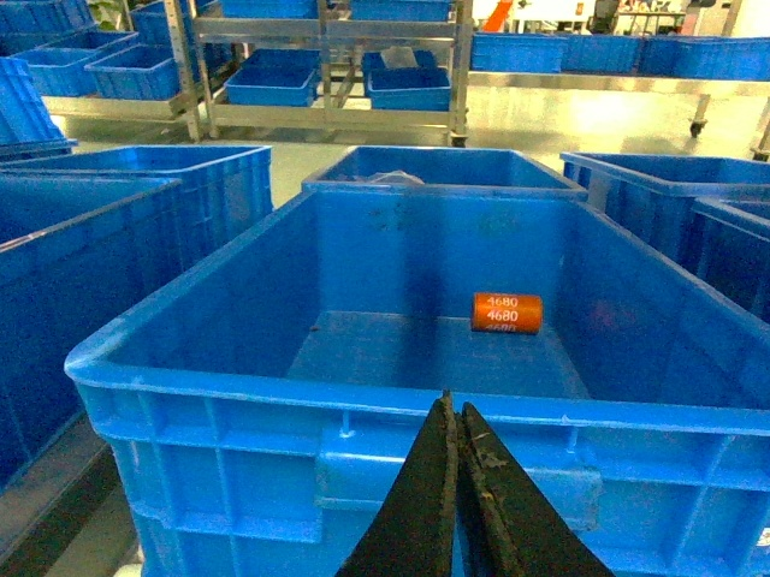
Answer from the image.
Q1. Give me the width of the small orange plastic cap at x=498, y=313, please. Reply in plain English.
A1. The small orange plastic cap at x=498, y=313: about 42 mm.

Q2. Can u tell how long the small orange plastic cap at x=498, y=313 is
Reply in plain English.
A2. Approximately 78 mm.

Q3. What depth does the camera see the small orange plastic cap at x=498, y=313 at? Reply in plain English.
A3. It's about 554 mm away.

